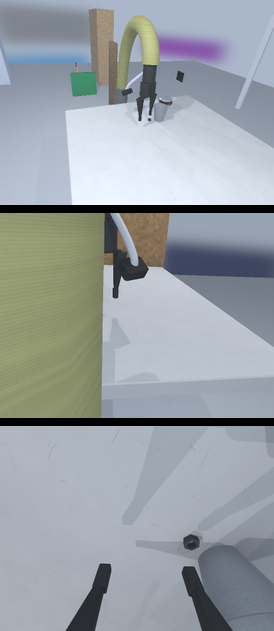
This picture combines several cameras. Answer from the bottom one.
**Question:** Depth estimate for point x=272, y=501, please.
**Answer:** 5.0 in.

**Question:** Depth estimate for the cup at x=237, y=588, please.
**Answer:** 4.4 in.

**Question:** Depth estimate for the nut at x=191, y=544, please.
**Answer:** 6.3 in.

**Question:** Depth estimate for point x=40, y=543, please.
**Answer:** 7.1 in.

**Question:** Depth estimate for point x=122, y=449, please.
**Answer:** 4.3 in.

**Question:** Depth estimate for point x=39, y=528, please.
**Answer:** 6.5 in.

